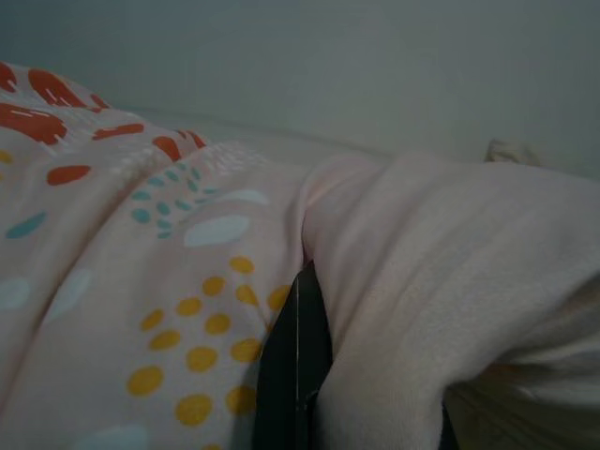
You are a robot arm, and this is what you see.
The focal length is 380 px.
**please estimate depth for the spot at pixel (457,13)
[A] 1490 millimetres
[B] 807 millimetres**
[B]

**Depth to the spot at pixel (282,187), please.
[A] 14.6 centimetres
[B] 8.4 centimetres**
[A]

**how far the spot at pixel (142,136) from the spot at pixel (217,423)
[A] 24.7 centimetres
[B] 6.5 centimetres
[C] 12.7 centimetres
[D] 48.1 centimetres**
[C]

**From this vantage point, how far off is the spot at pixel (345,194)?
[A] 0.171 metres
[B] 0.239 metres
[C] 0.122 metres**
[C]

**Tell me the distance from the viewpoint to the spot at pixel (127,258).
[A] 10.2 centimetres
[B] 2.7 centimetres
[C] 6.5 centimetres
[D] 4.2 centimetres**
[A]

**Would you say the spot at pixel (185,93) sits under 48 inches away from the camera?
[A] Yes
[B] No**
[A]

